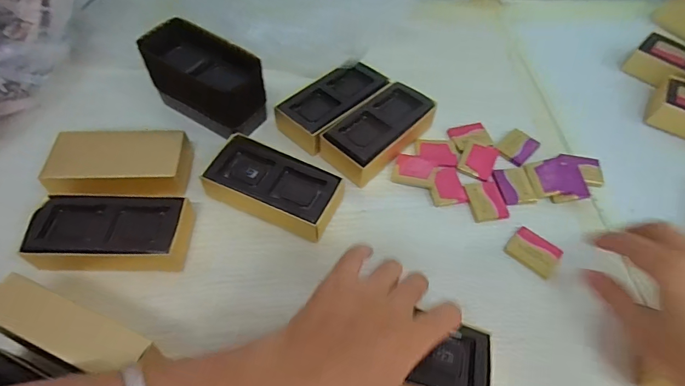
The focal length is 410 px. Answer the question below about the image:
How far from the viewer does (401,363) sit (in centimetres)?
23.1

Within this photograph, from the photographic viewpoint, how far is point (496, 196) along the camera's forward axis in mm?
383

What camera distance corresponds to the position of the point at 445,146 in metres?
0.417

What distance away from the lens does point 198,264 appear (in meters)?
0.339

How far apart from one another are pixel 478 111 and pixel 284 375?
1.181 ft

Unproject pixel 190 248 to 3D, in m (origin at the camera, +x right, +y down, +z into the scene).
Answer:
(-0.128, 0.046, 0.346)

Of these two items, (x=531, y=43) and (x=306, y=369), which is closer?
(x=306, y=369)

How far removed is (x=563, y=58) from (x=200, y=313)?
20.01 inches

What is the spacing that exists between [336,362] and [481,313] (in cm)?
15.7

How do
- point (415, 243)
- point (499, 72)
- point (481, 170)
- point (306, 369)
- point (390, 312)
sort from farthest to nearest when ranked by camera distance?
1. point (499, 72)
2. point (481, 170)
3. point (415, 243)
4. point (390, 312)
5. point (306, 369)

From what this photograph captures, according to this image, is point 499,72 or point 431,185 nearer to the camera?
point 431,185

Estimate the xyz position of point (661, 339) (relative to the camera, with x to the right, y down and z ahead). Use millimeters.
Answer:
(181, 83, 233)

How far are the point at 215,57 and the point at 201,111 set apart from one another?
5.6cm

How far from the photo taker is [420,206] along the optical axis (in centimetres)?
37.8

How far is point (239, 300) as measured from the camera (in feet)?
1.064

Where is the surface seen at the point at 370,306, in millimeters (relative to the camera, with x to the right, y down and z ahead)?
(16, 66, 238)

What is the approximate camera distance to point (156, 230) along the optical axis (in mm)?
333

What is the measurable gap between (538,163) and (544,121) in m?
0.072

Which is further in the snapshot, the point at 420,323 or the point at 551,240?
the point at 551,240

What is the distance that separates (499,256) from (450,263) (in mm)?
43

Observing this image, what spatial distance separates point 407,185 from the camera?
38.9 centimetres

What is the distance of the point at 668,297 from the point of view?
9.23 inches

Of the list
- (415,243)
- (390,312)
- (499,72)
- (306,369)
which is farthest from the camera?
(499,72)
